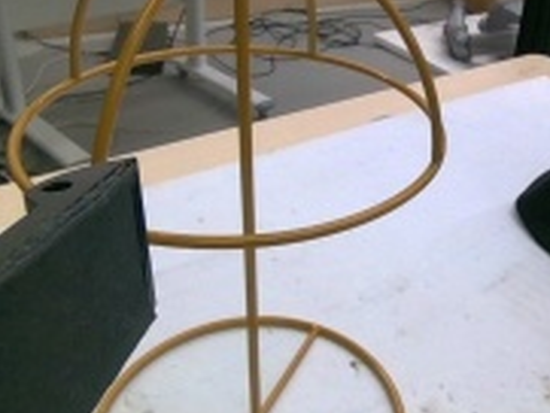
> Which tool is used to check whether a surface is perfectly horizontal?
A spirit level
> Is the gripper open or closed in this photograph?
It cannot be clearly determined from this view whether the gripper is open or closed.
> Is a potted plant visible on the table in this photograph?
No
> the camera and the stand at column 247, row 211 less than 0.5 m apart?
yes
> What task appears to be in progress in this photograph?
The task appears to involve a gold-coloured wire stand on a table, although the exact action is unclear.
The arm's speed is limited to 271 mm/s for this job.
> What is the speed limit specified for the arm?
271 mm/s
